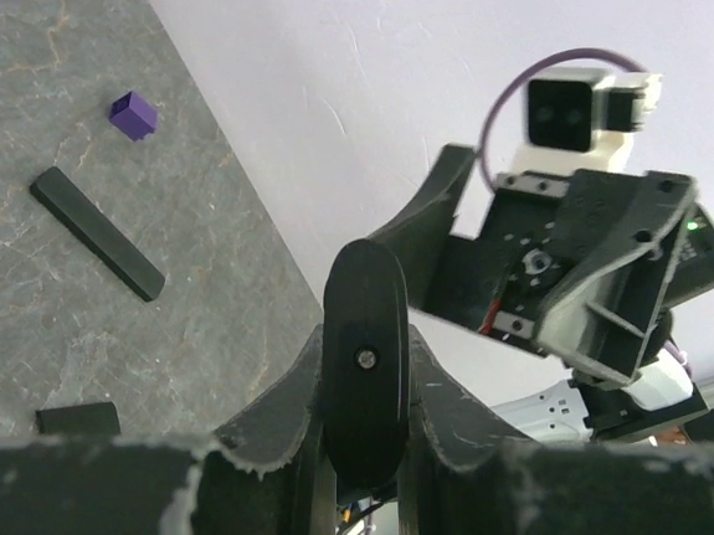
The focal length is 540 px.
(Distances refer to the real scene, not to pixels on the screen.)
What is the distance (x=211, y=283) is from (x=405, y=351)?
1.957 ft

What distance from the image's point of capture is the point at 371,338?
0.297ft

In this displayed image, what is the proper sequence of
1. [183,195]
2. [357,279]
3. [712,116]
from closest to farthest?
[357,279], [183,195], [712,116]

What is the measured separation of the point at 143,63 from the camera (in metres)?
0.72

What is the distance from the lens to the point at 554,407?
59.5cm

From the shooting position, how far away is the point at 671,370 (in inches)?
19.38

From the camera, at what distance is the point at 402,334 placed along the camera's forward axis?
0.297ft

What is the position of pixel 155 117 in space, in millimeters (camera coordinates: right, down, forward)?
(-235, -176, 633)

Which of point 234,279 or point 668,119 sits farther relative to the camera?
point 668,119

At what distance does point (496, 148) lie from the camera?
0.81 meters

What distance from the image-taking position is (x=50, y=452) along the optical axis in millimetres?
35

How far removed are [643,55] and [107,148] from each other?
71.0cm

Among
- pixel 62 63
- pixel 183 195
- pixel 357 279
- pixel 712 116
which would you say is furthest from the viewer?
pixel 712 116

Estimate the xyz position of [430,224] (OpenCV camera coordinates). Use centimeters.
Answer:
(3.9, -2.3, 28.8)

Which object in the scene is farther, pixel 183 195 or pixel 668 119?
pixel 668 119

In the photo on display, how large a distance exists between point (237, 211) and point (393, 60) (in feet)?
1.07

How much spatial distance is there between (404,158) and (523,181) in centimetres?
55.5

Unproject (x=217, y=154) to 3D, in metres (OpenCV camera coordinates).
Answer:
(-0.206, -0.168, 0.804)

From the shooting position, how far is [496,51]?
0.77 meters

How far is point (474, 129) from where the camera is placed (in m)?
0.81

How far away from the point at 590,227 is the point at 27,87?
1.707 ft

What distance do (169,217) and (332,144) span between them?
12.58 inches

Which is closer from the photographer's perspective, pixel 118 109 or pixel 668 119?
pixel 118 109
